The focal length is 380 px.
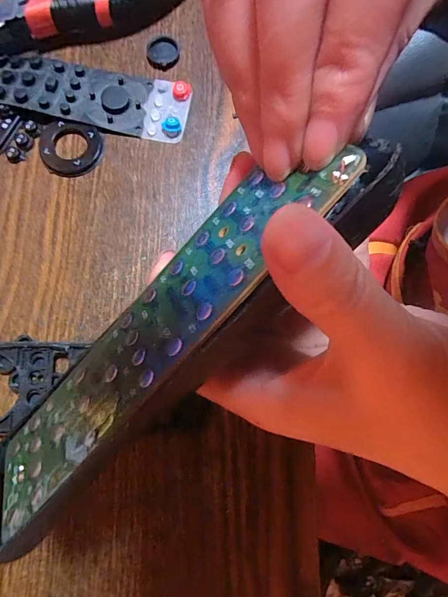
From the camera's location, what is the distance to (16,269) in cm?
20.5

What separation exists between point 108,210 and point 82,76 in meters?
0.081

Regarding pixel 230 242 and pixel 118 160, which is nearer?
pixel 230 242

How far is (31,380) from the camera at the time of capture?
0.612 ft

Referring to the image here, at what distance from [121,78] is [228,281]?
18.5cm

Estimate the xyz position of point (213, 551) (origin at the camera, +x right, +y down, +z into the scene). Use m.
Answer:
(-0.005, 0.118, 0.169)

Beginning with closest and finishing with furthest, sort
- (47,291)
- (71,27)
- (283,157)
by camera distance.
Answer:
(283,157)
(47,291)
(71,27)

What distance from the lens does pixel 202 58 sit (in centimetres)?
23.1

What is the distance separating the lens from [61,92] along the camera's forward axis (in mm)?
221

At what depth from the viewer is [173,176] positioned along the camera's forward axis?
215mm

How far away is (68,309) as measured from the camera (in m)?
0.199

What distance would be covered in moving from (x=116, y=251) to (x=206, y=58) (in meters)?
0.127

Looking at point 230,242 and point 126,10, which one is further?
point 126,10

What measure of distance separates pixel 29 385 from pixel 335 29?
0.609ft

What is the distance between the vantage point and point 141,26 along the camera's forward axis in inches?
9.22

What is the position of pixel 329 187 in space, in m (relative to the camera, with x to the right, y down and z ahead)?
(0.025, -0.026, 0.090)

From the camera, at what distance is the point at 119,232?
20.8 centimetres

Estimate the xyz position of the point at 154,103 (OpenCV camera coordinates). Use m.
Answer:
(-0.039, -0.110, 0.224)

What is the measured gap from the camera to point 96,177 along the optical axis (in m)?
0.215

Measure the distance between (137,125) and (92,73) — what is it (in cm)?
4.1

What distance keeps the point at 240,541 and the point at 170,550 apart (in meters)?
0.033

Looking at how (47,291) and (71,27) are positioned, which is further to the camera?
(71,27)

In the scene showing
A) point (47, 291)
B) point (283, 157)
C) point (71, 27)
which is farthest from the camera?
point (71, 27)
